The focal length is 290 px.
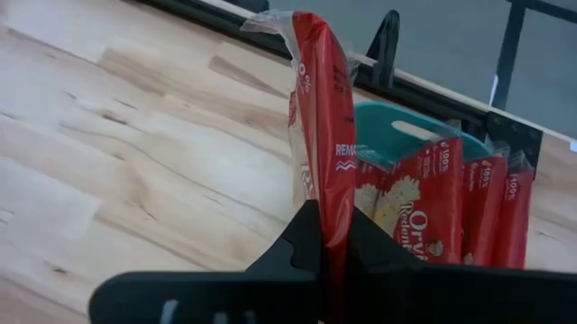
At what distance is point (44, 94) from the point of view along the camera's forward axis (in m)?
0.321

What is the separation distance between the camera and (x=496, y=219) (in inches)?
7.84

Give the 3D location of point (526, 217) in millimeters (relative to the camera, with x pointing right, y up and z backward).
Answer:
(157, -36, -195)

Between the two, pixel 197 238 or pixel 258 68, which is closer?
pixel 197 238

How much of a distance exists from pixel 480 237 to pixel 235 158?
226 mm

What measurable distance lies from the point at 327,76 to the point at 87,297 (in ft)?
1.000

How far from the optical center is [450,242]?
0.624ft

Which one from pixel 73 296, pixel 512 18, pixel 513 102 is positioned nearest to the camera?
pixel 73 296

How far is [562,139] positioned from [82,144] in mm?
543

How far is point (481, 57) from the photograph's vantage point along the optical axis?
4.573ft

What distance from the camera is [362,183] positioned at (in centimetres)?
29.4

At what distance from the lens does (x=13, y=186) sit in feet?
0.958

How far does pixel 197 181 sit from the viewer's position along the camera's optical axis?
30.3 cm

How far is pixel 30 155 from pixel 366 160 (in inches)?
13.76

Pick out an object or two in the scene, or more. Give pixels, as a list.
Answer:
- red popcorn bag (320, 117)

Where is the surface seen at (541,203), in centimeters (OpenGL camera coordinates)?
(27.5, -4.4, -32.0)

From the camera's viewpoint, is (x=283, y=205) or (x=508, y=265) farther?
(x=283, y=205)

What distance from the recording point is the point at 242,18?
34.9 centimetres
